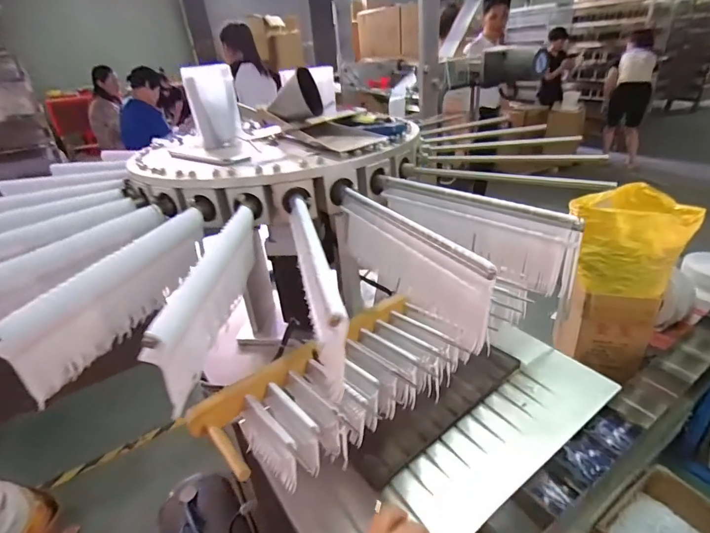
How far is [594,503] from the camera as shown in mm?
1140

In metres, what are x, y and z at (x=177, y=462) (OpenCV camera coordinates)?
(-0.751, 0.824, 1.667)

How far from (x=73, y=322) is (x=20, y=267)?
11.1 cm

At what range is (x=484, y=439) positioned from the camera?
0.525 metres

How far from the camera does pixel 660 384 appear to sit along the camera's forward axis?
1385 millimetres

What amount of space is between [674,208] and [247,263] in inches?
64.92

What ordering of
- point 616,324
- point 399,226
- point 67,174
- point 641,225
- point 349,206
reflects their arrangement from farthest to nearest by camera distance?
point 616,324
point 641,225
point 67,174
point 349,206
point 399,226

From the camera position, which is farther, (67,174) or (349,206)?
(67,174)

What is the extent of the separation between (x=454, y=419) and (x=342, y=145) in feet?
1.274

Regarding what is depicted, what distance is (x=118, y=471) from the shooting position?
1.599 meters

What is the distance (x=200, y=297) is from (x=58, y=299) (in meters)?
0.095

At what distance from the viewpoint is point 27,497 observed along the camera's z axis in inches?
53.88

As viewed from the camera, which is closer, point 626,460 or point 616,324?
point 626,460

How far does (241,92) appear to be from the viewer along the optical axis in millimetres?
2359

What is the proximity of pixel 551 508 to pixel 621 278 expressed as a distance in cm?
86.0

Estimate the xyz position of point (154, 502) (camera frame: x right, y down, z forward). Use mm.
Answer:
(-789, 929, 1556)

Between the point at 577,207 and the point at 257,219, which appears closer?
the point at 257,219

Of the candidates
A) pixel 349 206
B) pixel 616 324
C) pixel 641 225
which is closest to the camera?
pixel 349 206

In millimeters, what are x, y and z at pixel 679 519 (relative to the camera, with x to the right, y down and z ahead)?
(1042, 812, 1269)

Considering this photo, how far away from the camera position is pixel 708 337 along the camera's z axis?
5.537 ft

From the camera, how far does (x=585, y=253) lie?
5.002ft

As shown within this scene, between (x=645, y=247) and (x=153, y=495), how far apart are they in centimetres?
205.7

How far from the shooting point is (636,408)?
133.0 centimetres
